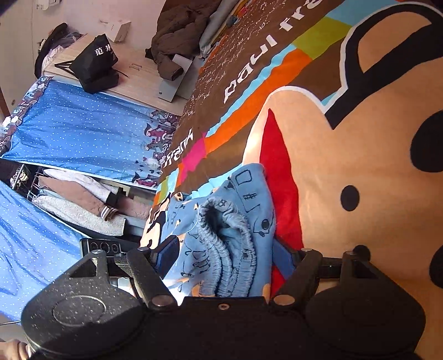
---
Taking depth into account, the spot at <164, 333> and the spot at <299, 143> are 15.9 centimetres apart.
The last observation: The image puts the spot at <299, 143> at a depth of 15.9 centimetres.
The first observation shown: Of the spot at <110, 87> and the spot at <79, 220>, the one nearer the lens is the spot at <79, 220>.
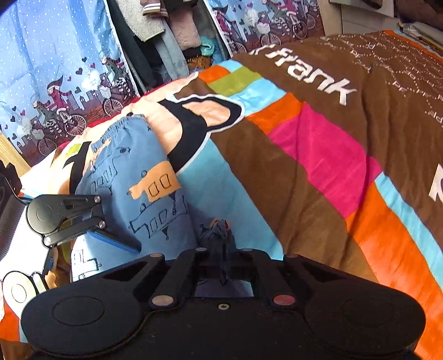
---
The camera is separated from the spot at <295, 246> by 16.9 centimetres.
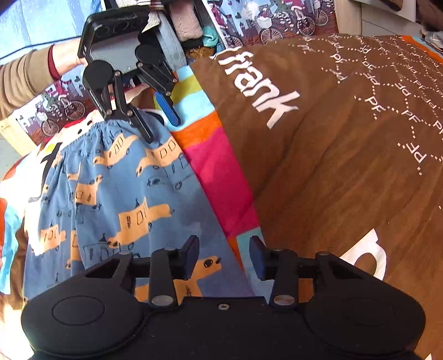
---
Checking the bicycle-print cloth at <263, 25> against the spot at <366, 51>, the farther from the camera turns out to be the bicycle-print cloth at <263, 25>.
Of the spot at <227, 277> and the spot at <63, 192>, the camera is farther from the spot at <63, 192>.
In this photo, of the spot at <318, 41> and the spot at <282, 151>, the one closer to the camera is the spot at <282, 151>.
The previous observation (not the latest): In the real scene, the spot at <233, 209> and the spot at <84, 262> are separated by 18.1 centimetres, point to point.
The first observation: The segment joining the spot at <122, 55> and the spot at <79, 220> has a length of 146.6 centimetres.
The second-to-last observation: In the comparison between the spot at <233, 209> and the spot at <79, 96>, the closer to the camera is the spot at <233, 209>.
